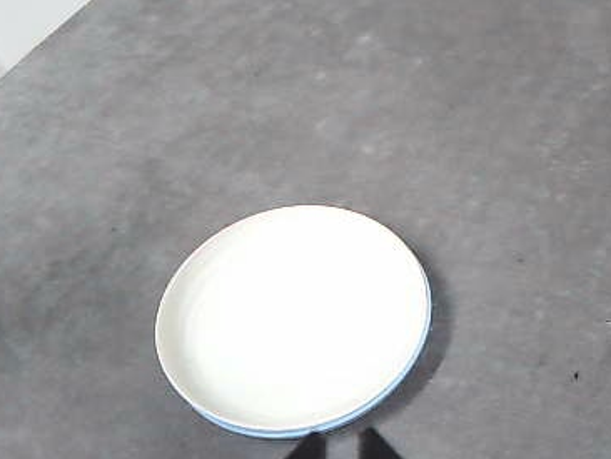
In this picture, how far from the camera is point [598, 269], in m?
0.540 metres.
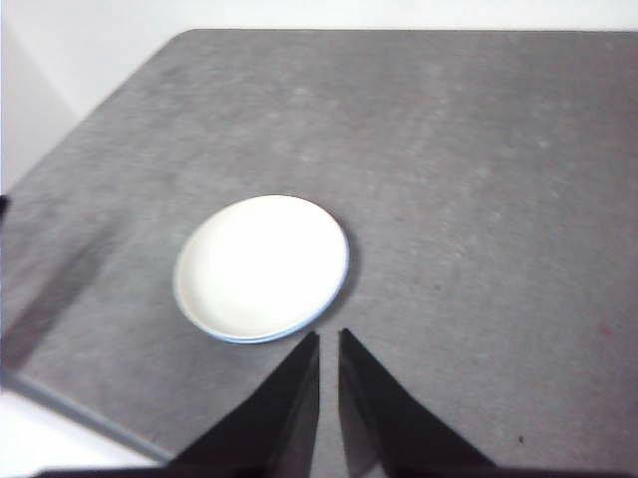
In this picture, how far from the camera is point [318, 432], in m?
0.426 metres.
